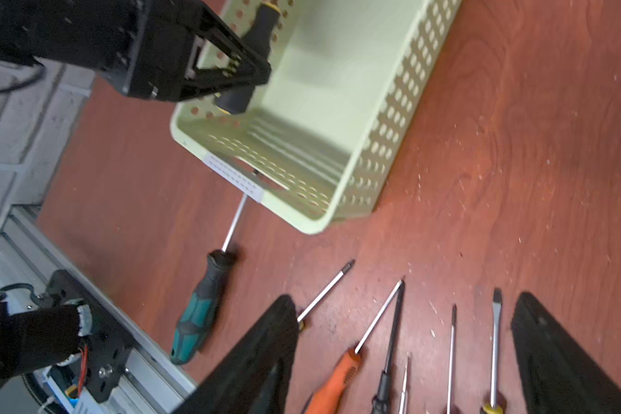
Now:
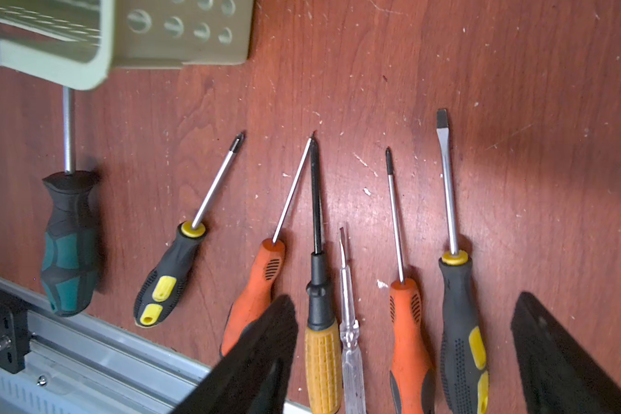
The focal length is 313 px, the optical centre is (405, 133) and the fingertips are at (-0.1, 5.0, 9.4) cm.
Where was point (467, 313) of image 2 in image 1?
out of view
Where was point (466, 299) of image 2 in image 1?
out of view
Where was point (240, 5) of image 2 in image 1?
[379, 183]
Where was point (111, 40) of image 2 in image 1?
[333, 211]
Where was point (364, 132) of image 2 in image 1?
[439, 287]
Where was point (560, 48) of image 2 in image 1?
[583, 272]
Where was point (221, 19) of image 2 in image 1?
[370, 192]
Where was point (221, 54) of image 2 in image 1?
[362, 212]
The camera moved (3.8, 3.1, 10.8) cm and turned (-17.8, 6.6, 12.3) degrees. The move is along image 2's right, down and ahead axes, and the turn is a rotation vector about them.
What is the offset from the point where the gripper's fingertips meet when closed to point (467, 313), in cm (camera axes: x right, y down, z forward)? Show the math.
Match in image 1: out of view, so can't triangulate
Estimated depth ≈ 16.8 cm
Right of the camera ≈ 3.3 cm
Down from the camera ≈ 9.1 cm
From the fingertips = (right, down, depth) − fingertips = (3.3, 9.1, 16.8) − (-0.1, 5.0, 9.4) = (3.4, 4.1, 7.4) cm
Would the fingertips close on that exact spot? no
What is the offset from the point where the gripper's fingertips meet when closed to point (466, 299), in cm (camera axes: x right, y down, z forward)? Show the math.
Match in image 1: out of view, so can't triangulate
Estimated depth ≈ 16.9 cm
Right of the camera ≈ 3.3 cm
Down from the camera ≈ 8.4 cm
From the fingertips = (right, down, depth) − fingertips = (3.3, 8.4, 16.9) − (-0.1, 5.0, 9.4) = (3.4, 3.4, 7.5) cm
Would the fingertips close on that exact spot? no
